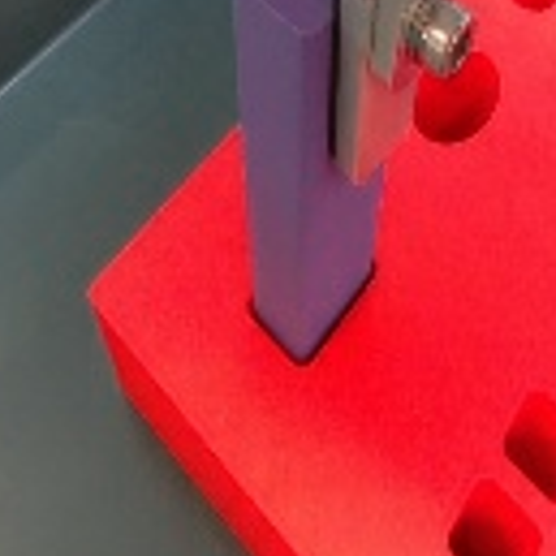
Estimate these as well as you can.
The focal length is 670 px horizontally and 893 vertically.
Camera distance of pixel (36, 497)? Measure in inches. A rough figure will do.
~9 inches.
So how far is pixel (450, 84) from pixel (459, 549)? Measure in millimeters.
~119 millimeters.
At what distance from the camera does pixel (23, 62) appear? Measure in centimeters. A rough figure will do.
~30 centimeters.
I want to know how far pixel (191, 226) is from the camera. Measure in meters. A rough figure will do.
~0.20 meters.
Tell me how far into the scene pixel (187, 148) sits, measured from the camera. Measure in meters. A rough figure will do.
~0.28 meters.
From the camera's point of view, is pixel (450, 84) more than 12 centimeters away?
Yes.
